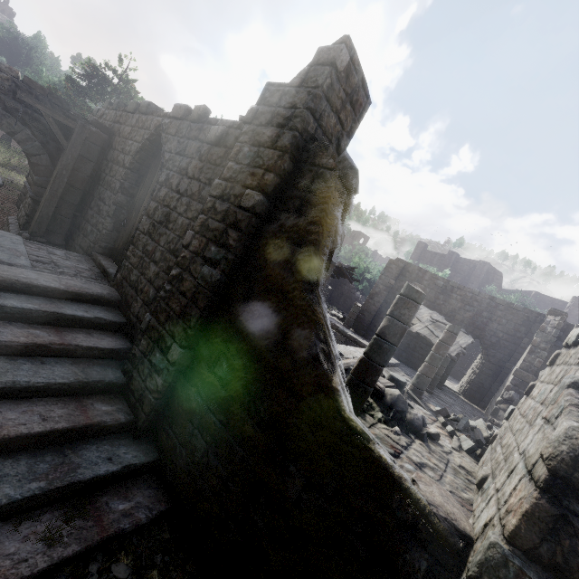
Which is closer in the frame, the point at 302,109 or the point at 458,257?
the point at 302,109

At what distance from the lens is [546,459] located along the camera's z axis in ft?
7.01

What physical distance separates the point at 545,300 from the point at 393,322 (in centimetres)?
4884

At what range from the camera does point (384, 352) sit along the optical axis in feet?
19.8

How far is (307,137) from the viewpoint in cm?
467

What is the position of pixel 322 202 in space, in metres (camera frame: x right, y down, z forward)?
(0.48, -1.27, 4.21)

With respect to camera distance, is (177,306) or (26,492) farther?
(177,306)

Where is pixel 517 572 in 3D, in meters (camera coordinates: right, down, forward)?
(1.61, 1.99, 2.04)

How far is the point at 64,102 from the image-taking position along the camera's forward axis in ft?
28.2

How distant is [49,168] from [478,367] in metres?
23.7

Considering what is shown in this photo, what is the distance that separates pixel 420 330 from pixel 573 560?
1442cm

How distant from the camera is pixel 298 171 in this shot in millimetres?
4688

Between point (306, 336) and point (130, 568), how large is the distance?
3678 millimetres

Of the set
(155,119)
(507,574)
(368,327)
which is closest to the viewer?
(507,574)

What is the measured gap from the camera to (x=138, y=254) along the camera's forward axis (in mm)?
7086

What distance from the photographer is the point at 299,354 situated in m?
3.85

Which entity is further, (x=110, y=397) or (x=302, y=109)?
(x=110, y=397)

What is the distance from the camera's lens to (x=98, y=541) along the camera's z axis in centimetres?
365

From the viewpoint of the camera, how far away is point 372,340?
6285 millimetres

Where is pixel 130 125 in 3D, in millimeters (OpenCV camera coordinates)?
(-4876, -5043, 8891)

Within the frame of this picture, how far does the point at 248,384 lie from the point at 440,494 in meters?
2.58

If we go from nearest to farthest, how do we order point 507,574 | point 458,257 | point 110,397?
point 507,574
point 110,397
point 458,257

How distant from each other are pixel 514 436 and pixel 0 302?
9.76 meters
